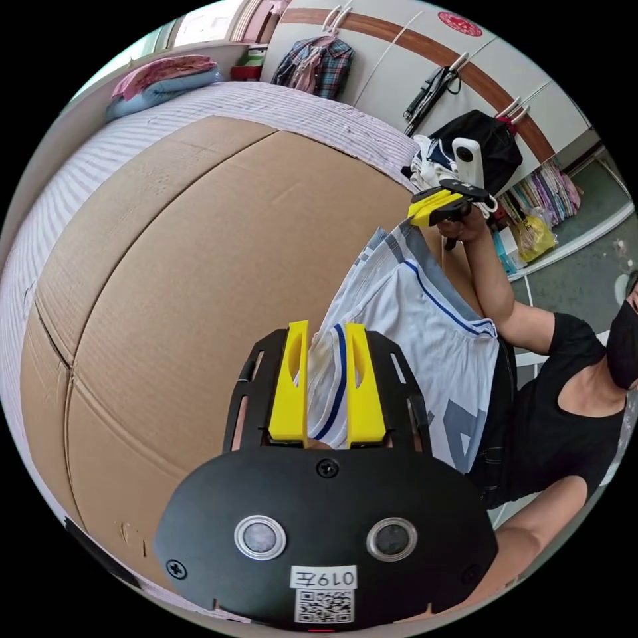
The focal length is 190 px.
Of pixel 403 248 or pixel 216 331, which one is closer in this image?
pixel 216 331

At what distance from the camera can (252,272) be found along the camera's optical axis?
24.2cm

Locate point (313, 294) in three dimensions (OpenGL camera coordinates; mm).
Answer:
(-13, 43, -262)

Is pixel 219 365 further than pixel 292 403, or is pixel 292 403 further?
pixel 219 365

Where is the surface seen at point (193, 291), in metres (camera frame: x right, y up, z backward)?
(-0.171, 0.044, -0.212)

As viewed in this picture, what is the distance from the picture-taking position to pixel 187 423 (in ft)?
0.58

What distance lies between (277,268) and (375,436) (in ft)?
0.80

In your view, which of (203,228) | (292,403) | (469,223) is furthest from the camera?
(469,223)

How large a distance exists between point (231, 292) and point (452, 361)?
1.322 ft

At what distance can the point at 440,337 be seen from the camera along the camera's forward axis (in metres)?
0.30

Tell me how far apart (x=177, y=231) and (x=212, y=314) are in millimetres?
160

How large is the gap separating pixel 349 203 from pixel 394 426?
1.296 feet

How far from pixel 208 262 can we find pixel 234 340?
11.9 centimetres

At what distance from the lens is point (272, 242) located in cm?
26.2

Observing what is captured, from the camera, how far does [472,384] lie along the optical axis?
1.106ft

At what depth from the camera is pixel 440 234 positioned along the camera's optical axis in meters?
0.42

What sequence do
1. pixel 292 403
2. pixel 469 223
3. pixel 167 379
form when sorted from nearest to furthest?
1. pixel 292 403
2. pixel 167 379
3. pixel 469 223

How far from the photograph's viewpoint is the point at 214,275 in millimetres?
225

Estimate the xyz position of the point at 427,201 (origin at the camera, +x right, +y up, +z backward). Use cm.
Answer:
(19.4, 22.6, -26.9)

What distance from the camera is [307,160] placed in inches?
13.30

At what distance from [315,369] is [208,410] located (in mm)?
145

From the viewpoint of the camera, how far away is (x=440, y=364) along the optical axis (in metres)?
0.30
